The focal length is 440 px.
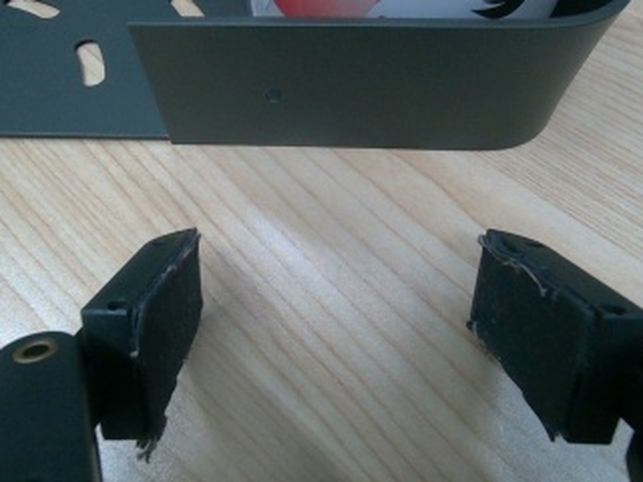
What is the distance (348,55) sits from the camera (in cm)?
10.4

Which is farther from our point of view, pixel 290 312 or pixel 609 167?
pixel 609 167

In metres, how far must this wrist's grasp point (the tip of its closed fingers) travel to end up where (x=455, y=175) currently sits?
0.047

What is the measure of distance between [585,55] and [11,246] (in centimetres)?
15.7

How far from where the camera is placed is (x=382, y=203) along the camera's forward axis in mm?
123

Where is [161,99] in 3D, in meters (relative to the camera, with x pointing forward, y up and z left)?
(0.115, 0.038, 0.043)

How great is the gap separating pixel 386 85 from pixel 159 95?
60 mm

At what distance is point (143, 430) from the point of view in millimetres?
64

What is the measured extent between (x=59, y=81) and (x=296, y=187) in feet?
0.300

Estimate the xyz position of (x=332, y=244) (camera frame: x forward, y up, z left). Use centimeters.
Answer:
(11.6, -0.1, -0.3)

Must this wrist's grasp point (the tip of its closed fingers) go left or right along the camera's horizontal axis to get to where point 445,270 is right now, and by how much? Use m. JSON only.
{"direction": "right", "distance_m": 0.030}

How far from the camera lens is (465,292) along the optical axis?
11.1cm

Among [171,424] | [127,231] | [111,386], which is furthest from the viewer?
[127,231]

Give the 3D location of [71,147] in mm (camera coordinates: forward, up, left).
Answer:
(129, 29, 77)

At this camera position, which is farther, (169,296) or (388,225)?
(388,225)

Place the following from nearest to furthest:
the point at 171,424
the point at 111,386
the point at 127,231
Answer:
the point at 111,386 → the point at 171,424 → the point at 127,231

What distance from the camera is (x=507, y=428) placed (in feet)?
0.314

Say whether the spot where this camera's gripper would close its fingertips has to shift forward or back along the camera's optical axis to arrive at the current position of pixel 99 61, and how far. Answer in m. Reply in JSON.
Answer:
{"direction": "forward", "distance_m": 0.035}

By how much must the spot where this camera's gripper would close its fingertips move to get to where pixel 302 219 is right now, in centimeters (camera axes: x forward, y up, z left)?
(0.7, 1.2, 0.7)

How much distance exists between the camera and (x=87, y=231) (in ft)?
0.378

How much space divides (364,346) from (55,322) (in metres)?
0.075

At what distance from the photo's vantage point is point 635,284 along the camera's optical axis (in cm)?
11.4

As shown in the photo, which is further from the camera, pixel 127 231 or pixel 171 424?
pixel 127 231

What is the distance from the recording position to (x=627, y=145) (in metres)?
0.136

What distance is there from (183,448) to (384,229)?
0.235 ft

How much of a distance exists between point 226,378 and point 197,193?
5.3 centimetres

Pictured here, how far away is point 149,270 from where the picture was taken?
0.072m
